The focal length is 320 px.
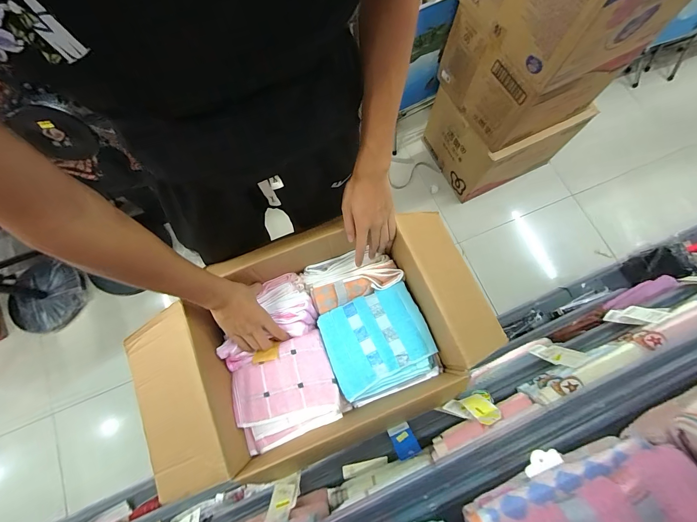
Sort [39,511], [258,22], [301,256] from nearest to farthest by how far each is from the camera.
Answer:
[258,22]
[301,256]
[39,511]

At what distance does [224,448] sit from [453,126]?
1.248 meters

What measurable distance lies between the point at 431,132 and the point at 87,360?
5.819 ft

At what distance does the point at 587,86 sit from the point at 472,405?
3.446 feet

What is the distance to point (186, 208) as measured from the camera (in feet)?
1.586

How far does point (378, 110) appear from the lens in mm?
433

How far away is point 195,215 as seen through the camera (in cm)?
49.9

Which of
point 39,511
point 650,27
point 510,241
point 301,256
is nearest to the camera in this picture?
point 301,256

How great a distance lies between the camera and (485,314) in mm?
595

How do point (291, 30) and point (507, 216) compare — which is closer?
point (291, 30)

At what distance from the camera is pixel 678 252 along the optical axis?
1046 millimetres

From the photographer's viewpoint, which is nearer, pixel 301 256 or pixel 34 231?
pixel 34 231

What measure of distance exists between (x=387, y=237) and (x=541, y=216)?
138.7cm

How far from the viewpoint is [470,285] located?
61.8cm

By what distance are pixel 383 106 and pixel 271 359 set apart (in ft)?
1.598

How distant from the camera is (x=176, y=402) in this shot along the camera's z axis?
20.72 inches

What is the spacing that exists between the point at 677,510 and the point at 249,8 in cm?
59.8

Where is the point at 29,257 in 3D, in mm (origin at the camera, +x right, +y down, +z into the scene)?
(-1378, -14, 1367)

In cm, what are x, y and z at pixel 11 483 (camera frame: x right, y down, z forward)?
(-127.3, 84.2, 119.5)

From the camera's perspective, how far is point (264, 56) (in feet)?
1.164

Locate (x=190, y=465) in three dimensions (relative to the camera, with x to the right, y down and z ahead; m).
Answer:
(-0.248, 0.321, 0.495)

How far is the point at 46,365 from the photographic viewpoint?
4.179ft

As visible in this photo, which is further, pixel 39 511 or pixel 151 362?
pixel 39 511
